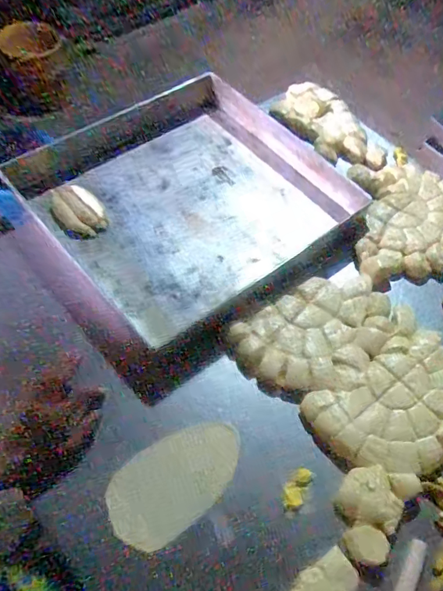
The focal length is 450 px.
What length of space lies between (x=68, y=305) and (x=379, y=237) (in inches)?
19.93

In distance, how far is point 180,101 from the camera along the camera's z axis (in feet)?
3.100

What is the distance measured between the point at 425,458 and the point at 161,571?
0.367m

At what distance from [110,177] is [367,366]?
566mm

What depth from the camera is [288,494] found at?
0.564 m

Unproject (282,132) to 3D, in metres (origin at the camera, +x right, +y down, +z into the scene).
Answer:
(0.122, -0.305, 0.913)

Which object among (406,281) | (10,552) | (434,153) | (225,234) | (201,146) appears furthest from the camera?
(434,153)

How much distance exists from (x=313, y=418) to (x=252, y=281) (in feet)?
0.758

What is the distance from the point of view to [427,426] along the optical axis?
1.875ft

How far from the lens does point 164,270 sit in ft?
2.536

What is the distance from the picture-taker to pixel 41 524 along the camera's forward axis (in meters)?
0.552

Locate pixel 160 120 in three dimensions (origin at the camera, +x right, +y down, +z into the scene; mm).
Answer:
(-110, -333, 969)

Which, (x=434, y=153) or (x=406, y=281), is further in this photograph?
(x=434, y=153)

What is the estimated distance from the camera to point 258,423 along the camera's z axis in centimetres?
62.0

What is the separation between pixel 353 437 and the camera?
579mm

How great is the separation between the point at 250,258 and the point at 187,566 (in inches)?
18.62

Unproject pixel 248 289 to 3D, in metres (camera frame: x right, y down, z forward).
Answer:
(0.043, -0.006, 0.695)

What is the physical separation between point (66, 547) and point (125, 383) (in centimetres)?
21.8

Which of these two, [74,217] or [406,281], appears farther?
[74,217]

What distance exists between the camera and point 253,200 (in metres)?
0.863

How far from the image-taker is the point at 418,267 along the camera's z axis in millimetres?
740

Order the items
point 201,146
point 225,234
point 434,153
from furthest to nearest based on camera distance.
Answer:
point 434,153, point 201,146, point 225,234
